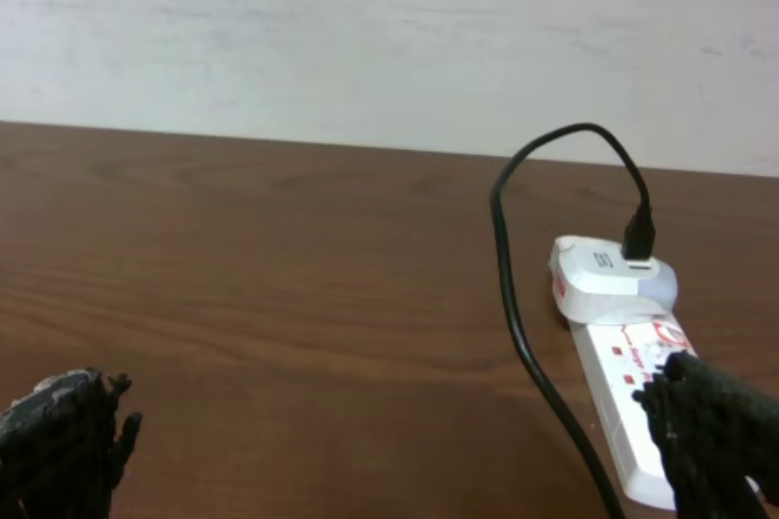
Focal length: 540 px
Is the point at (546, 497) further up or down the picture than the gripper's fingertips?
down
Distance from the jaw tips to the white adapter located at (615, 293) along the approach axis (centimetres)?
20.0
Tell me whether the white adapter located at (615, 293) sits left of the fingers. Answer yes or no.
no
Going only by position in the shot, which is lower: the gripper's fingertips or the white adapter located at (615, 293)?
the gripper's fingertips
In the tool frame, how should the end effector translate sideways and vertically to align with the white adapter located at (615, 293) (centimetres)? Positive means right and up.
(14.2, -10.2)
